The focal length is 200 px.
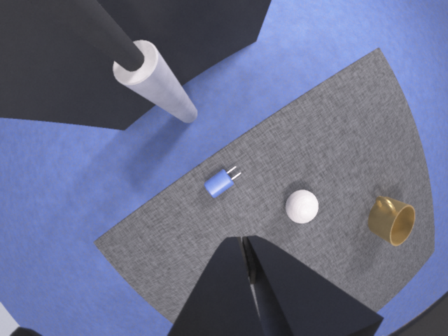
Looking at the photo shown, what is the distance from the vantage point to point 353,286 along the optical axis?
0.38m

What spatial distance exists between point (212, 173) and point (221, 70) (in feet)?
2.43

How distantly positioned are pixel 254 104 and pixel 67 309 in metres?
2.27

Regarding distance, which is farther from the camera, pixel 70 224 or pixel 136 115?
pixel 70 224

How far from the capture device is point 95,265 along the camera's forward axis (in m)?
1.00

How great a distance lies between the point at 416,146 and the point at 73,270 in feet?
6.28

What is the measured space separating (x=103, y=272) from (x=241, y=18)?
156.1cm

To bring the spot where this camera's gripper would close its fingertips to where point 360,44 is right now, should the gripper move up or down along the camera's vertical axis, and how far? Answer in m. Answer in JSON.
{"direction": "up", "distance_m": 0.829}

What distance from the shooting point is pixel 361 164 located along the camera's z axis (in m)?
0.34

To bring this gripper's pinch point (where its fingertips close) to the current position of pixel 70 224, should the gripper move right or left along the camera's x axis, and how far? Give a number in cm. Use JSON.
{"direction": "left", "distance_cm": 99.4}

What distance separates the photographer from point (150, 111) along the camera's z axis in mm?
904

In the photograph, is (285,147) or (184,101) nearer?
(285,147)

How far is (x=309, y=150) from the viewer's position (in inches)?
13.03

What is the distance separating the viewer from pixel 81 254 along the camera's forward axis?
99.2cm

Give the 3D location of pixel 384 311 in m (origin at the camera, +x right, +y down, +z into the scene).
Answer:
(1.654, 1.481, 1.151)

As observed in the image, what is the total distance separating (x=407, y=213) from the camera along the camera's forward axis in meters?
0.30

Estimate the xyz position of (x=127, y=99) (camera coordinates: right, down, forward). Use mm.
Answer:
(-362, -260, 652)

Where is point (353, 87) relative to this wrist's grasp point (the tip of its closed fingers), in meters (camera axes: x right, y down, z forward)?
(0.252, -0.206, 0.213)

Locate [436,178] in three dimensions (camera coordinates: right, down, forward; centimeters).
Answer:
(186.3, 8.9, 99.4)

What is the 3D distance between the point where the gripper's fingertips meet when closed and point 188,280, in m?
0.33

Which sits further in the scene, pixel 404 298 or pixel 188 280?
pixel 404 298

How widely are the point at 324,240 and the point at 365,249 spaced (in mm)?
141

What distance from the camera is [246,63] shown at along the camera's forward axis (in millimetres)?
887

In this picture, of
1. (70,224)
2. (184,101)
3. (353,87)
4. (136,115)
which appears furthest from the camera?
(70,224)

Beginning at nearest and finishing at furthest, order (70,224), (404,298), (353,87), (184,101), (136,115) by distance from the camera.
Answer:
(353,87), (184,101), (136,115), (70,224), (404,298)

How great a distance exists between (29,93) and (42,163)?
1.02m

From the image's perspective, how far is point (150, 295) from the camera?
0.36m
